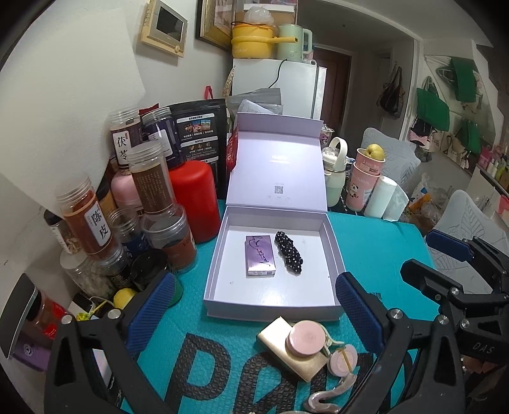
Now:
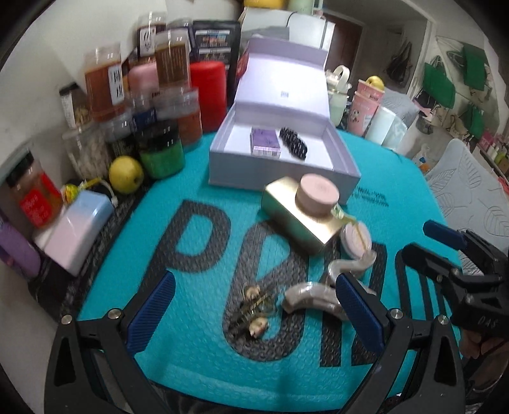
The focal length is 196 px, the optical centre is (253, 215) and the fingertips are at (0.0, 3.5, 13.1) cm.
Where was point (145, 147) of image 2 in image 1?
[142, 288]
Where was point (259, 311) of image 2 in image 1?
out of view
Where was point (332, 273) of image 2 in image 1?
[312, 405]
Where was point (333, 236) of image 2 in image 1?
[317, 372]
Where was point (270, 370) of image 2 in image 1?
out of view
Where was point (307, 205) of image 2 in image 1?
[296, 353]
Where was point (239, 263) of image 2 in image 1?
[239, 391]
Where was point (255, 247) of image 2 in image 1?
[252, 377]
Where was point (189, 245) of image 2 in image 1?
[197, 377]
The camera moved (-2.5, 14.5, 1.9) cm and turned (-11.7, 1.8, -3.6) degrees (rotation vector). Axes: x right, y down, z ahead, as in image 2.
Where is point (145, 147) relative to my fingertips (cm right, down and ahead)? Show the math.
Match in image 1: (142, 288)
Lens distortion: too large to triangulate
Estimated depth ≈ 24.0 cm
Right of the camera ≈ -15.6 cm
Down from the camera ≈ -9.8 cm
Offset = (right, down, depth) − fingertips = (-15.6, -9.8, 24.0) − (0.0, 3.5, 13.1) = (-15.6, -13.3, 10.9) cm
Between the fingers? no
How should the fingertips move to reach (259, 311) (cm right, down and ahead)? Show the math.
Match in image 1: out of view, so can't triangulate
Estimated depth ≈ 15.3 cm
Right of the camera ≈ 0.6 cm
Down from the camera ≈ 8.2 cm
Offset = (right, down, depth) − fingertips = (0.6, 8.2, 15.3) − (0.0, 3.5, 13.1) = (0.6, 4.7, 2.2) cm
Between the fingers? no
